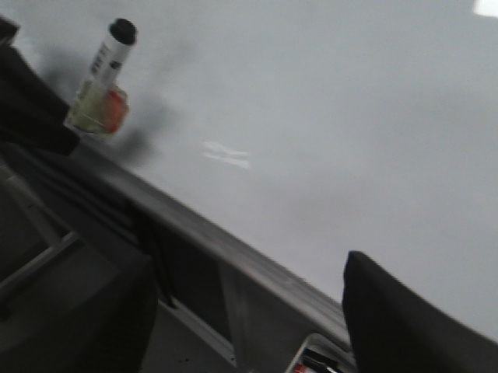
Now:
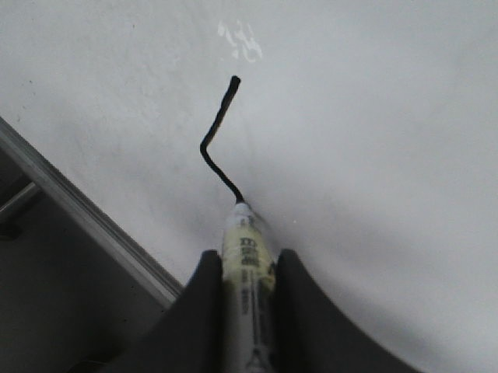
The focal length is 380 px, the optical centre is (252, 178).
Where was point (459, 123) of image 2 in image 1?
[327, 33]
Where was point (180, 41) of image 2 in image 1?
[171, 30]
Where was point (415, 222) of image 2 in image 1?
[314, 98]
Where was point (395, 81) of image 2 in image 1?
[292, 20]
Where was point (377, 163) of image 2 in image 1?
[288, 69]
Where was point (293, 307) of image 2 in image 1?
on the gripper
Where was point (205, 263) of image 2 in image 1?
on the gripper
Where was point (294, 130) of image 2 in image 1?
[241, 64]
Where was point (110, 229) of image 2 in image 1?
[118, 172]
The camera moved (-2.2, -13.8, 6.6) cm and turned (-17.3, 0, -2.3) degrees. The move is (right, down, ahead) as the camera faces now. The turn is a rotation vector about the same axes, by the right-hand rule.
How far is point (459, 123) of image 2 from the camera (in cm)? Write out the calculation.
Match in image 1: (327, 33)
Lens distortion: small
Without the rotation = (327, 33) rotated by (17.3, 0, 2.3) degrees = (350, -117)
Parallax in y = -117 − 123 = -240 px
Pixels from centre = -117 − 178 = -295 px
Depth = (focal length × move down − pixels from centre × move ahead) / parallax = (380 × (-13.8) − (-295) × 6.6) / (-240) = (-5244 − (-1947)) / (-240) = -3297 / (-240) = 13.7 cm
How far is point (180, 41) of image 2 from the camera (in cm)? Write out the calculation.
Match in image 1: (171, 30)
Lens distortion: small
Without the rotation = (171, 30) rotated by (17.3, 0, 2.3) degrees = (165, -129)
Parallax in y = -129 − 41 = -170 px
Pixels from centre = -129 − 178 = -307 px
Depth = (focal length × move down − pixels from centre × move ahead) / parallax = (380 × (-13.8) − (-307) × 6.6) / (-170) = (-5244 − (-2026.2)) / (-170) = -3217.8 / (-170) = 18.9 cm
